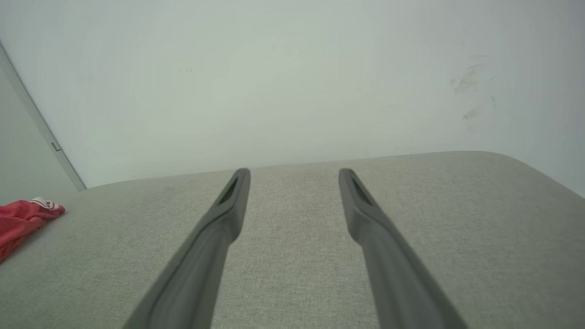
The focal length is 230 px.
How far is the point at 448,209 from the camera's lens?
0.295 m

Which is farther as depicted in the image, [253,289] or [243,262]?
[243,262]

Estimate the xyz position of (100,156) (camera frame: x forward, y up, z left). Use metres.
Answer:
(0.826, 0.023, 0.727)

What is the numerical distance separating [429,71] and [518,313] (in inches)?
21.38

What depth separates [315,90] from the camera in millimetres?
612

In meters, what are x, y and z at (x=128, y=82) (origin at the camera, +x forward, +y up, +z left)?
(0.682, 0.252, 0.512)

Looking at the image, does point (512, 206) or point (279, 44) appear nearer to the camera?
point (512, 206)

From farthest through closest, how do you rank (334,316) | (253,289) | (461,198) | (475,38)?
(475,38) > (461,198) > (253,289) > (334,316)

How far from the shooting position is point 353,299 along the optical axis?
0.679ft

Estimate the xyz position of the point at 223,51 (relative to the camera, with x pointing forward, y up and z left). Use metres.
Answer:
(0.606, 0.303, 0.184)

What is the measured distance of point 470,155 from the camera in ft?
1.434

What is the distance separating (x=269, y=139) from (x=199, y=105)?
23.9cm

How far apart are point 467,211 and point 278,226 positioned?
25.3cm

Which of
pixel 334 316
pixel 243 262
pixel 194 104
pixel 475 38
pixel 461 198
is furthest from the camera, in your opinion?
pixel 194 104

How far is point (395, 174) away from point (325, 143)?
0.993 feet

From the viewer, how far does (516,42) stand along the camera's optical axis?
1.617 feet

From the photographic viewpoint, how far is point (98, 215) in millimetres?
433

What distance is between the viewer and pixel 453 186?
0.340m

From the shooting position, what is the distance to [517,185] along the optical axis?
0.323m

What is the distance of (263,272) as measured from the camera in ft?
0.816

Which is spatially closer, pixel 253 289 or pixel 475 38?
pixel 253 289

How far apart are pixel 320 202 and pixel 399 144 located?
0.413 metres

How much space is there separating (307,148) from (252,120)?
7.38 inches
